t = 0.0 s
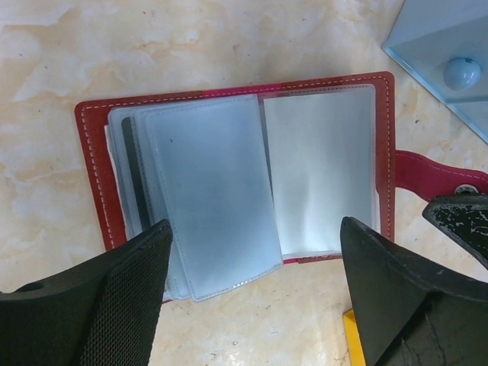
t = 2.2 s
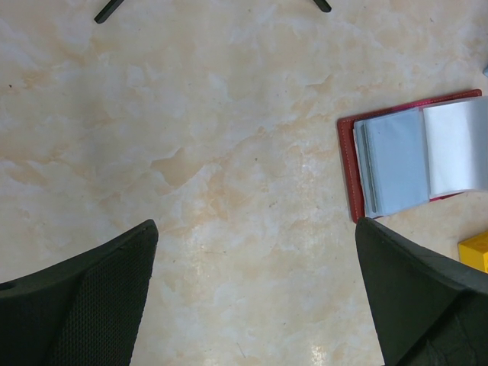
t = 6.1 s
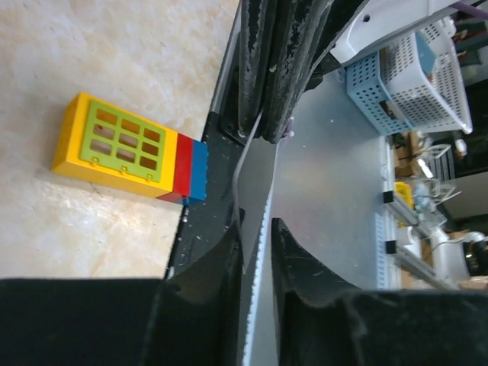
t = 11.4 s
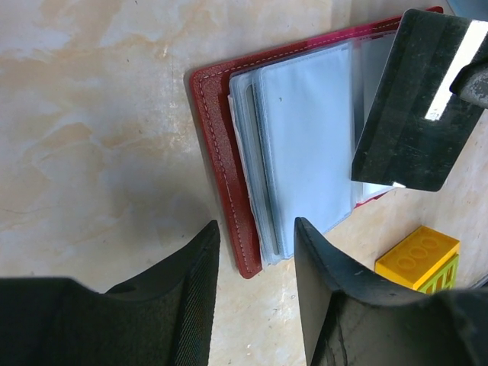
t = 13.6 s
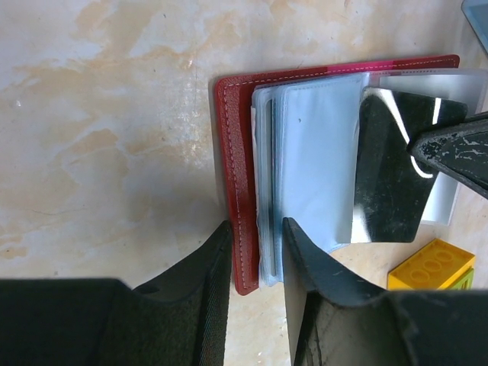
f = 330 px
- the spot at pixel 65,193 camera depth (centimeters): 11.4
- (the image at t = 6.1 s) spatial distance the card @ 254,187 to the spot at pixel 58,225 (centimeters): 24.0
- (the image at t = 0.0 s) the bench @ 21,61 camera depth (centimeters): 13.6
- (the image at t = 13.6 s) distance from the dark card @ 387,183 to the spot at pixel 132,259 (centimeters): 13.3
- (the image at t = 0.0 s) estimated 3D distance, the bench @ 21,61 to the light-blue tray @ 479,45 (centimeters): 21.8
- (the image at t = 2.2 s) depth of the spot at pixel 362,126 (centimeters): 29.6
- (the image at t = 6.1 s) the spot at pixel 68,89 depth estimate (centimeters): 30.2
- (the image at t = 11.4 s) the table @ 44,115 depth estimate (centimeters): 10.4
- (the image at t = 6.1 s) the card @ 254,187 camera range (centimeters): 44.3
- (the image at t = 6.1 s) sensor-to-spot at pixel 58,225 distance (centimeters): 27.0
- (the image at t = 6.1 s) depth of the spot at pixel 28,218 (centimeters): 25.6
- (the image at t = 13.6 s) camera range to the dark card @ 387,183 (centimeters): 17.6
